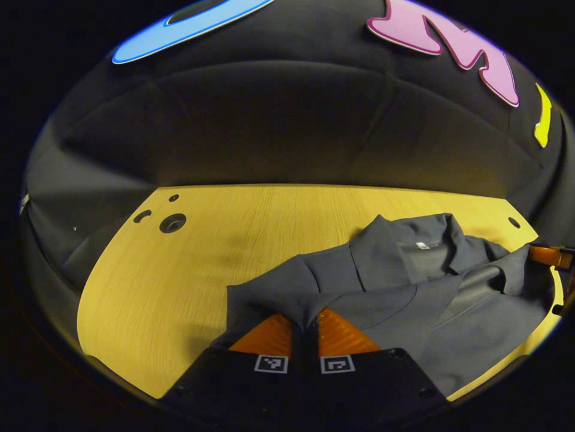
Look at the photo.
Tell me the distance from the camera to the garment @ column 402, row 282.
19.0 centimetres
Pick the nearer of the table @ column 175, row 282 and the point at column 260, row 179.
the table @ column 175, row 282
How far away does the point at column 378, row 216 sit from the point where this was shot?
25.6 centimetres
